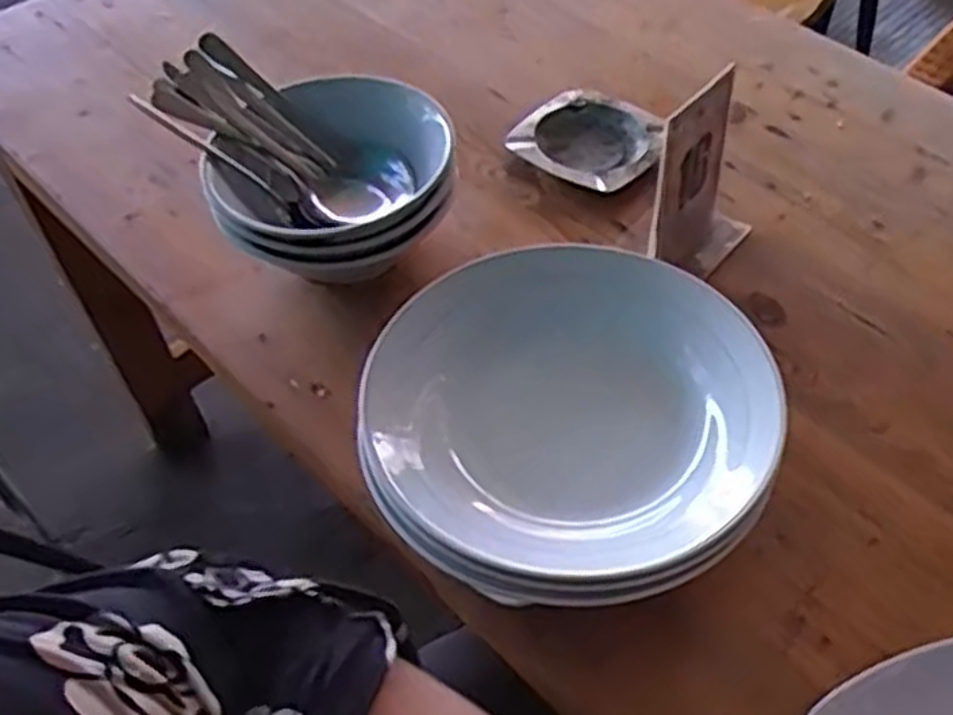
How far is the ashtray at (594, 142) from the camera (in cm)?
72.6
